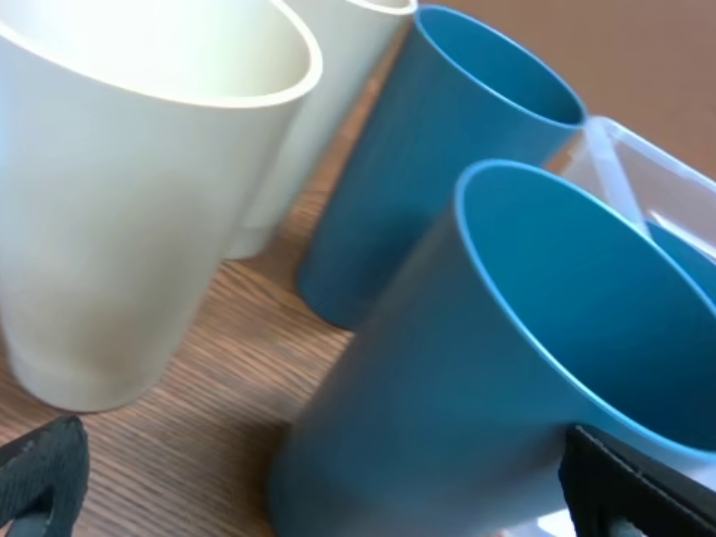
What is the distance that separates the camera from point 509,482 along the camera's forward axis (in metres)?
0.113

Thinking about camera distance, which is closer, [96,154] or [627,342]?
[96,154]

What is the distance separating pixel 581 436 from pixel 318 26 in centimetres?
16.9

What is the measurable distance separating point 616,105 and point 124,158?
0.572 metres

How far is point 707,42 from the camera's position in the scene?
1.614ft

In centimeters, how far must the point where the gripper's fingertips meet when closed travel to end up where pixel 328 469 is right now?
6.9

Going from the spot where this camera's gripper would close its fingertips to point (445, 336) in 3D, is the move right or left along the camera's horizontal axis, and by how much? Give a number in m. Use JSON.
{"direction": "right", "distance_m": 0.026}

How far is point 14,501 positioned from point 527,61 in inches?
10.55

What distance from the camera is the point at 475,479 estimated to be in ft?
0.383

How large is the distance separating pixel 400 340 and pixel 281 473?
0.340 ft

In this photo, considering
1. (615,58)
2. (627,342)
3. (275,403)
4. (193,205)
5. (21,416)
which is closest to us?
(193,205)

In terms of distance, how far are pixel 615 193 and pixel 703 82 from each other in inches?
13.39

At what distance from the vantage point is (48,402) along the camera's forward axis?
19.2cm

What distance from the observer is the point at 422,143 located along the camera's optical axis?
21.2cm

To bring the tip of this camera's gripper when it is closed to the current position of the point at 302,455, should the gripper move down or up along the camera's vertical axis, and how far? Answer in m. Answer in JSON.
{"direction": "down", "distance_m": 0.034}

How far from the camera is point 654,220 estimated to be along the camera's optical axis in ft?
1.295

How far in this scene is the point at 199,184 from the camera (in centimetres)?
11.6

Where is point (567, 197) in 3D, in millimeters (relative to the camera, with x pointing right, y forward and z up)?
(65, 155, 22)

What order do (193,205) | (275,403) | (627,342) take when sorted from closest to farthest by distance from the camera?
(193,205), (627,342), (275,403)

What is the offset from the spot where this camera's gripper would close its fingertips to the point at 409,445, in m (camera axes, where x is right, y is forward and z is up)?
(0.020, 0.030, -0.011)

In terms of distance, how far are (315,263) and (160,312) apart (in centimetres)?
13.5

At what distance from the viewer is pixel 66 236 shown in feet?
0.391

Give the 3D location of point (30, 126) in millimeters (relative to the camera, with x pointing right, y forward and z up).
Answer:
(-69, 97, 30)

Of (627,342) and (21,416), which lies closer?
(627,342)

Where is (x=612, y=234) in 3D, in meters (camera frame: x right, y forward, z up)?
(0.080, 0.157, 0.011)

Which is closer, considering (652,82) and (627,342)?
(627,342)

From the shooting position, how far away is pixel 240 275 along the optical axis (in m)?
0.291
